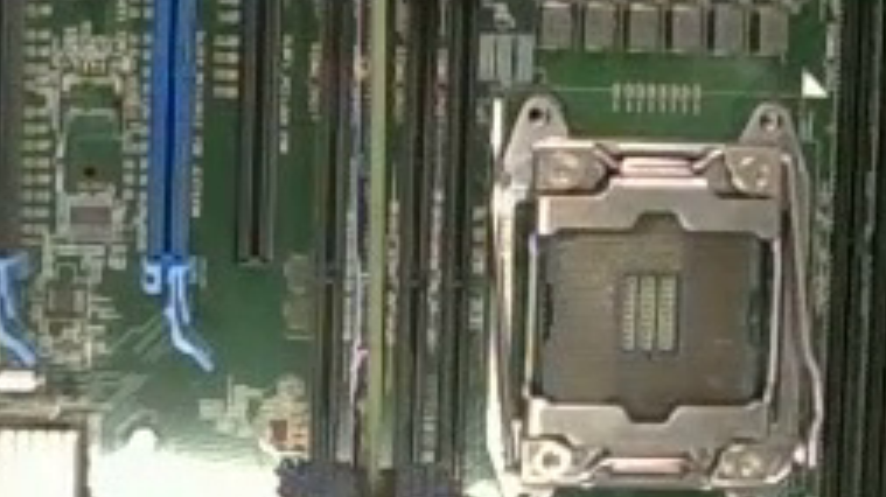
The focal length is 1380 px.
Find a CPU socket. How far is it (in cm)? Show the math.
Position in the image: (653, 337)
Opposite edges: (654, 145), (654, 484)
Size in pixels = 484 - 145 = 339 px
Physical size ≈ 8.2 cm
Distance = focal length × physical size / size in pixels = 1380 × 8.2 / 339 = 33.4 cm
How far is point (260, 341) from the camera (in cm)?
33.3
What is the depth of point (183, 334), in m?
0.32
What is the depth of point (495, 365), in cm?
33.2
